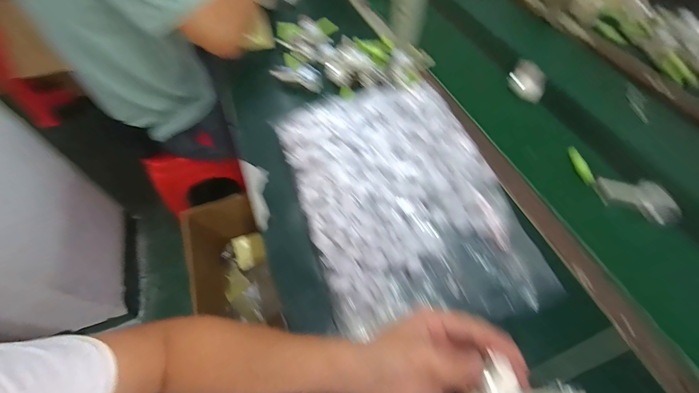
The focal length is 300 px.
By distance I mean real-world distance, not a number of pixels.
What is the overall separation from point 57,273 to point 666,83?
155.7cm

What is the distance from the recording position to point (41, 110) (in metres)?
1.495

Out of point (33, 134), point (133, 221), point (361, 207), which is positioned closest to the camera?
point (361, 207)

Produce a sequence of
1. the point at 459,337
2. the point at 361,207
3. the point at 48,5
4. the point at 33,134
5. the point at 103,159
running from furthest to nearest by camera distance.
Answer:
1. the point at 103,159
2. the point at 33,134
3. the point at 48,5
4. the point at 361,207
5. the point at 459,337

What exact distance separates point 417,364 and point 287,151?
0.362m

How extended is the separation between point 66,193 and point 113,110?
1.138 feet

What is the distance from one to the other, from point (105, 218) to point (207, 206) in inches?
12.42

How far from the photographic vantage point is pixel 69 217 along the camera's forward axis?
0.867 meters

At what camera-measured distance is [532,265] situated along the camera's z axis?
1.353ft

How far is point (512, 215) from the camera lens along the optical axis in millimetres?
441

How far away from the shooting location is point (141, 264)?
3.840 feet

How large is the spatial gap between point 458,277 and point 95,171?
2075mm

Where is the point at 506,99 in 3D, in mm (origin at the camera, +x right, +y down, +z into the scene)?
(365, -225, 704)

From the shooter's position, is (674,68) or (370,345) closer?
(370,345)

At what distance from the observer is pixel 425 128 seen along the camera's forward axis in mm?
477

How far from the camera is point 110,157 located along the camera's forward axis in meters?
1.729

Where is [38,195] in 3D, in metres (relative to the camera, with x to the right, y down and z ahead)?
(-0.852, -0.002, 0.833)

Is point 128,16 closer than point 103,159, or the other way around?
point 128,16

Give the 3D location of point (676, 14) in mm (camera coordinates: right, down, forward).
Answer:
(752, -418, 698)

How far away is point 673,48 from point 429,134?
24.76 inches

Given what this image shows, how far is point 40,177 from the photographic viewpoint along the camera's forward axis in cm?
83.5

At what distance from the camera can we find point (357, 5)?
890 millimetres
